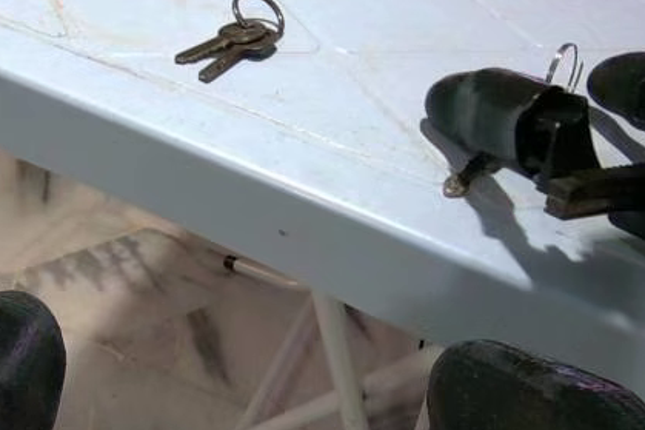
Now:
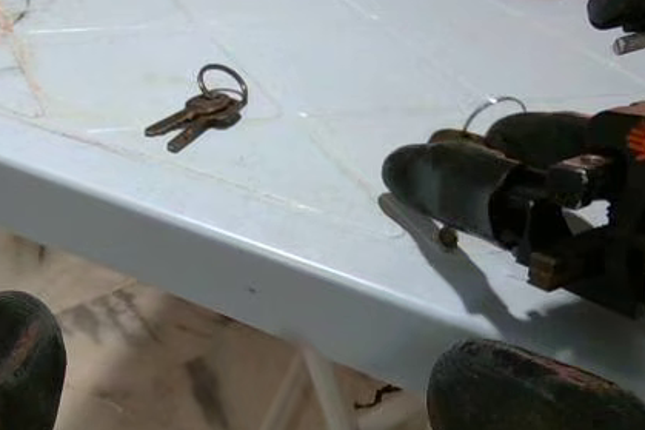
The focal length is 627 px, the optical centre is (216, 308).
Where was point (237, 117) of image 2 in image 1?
[273, 49]
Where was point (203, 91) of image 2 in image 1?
[238, 19]
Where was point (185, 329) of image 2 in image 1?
[189, 279]
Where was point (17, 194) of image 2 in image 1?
[37, 120]
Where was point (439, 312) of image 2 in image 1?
[485, 264]
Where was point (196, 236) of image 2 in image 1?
[228, 172]
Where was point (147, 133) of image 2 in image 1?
[177, 60]
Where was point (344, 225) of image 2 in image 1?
[385, 169]
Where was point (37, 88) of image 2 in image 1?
[59, 7]
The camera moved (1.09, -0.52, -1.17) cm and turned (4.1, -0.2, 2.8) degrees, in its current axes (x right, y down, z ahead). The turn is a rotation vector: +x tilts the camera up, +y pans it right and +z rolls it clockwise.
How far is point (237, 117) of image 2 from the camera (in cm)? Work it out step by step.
In image 1: (273, 49)
Lens distortion: small
Corrected for the turn = (273, 49) rotated by (-4.1, 0.2, -2.8) degrees = (262, 98)
Shift in x = 262 - 237 = 25 px
Pixels from centre = 262 - 216 = 46 px
Depth = (focal length * move right - pixels from centre * move ahead) / shift = (627 * 1.09 - 46 * (-1.17)) / 25 = (683.43 - (-53.82)) / 25 = 737.25 / 25 = 29.5 cm
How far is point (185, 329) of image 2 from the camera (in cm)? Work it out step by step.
In image 1: (189, 279)
Lens distortion: small
Corrected for the turn = (189, 279) rotated by (-4.1, 0.2, -2.8) degrees = (191, 325)
Shift in x = 191 - 185 = 6 px, too small to triangulate
Depth by eye ~ 113.1 cm
